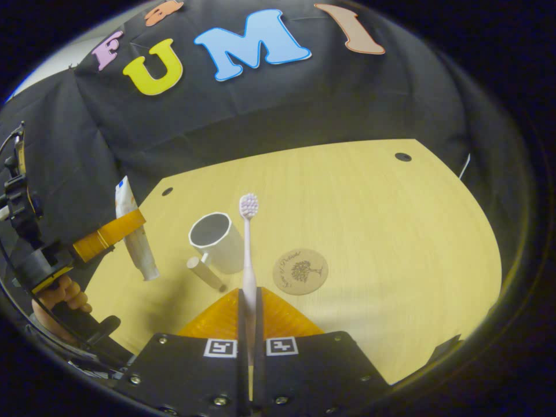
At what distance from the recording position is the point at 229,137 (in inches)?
27.13

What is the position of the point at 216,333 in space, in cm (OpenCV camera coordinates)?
(-2.9, 7.5, 7.3)

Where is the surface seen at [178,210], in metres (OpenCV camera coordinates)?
(-0.290, 0.005, 0.493)

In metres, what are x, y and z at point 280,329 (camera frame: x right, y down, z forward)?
(0.005, 0.075, 0.082)

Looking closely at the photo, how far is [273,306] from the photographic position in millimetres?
109

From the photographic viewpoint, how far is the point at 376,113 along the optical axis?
498mm

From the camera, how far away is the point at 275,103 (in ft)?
1.832

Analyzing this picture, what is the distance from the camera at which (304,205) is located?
0.372 m

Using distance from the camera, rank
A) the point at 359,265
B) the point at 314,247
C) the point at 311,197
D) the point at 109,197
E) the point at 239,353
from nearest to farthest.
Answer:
the point at 239,353 → the point at 359,265 → the point at 314,247 → the point at 311,197 → the point at 109,197

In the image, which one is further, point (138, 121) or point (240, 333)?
point (138, 121)

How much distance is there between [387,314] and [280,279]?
166 millimetres

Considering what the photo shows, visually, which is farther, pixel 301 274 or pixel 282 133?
pixel 282 133

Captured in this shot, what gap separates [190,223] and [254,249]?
219 millimetres

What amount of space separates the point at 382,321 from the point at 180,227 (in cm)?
47.2

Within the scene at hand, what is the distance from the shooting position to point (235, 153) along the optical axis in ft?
2.432

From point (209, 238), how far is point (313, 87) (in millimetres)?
593

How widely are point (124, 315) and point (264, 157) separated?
677 millimetres

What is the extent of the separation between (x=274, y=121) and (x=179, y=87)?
1.420 feet

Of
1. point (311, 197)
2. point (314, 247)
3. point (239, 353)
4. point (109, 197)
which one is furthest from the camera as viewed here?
point (109, 197)

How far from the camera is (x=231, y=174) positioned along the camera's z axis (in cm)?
60.3

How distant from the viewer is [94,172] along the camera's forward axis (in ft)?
1.972

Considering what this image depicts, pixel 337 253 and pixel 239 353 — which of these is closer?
pixel 239 353

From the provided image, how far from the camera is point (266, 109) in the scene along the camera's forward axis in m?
0.583
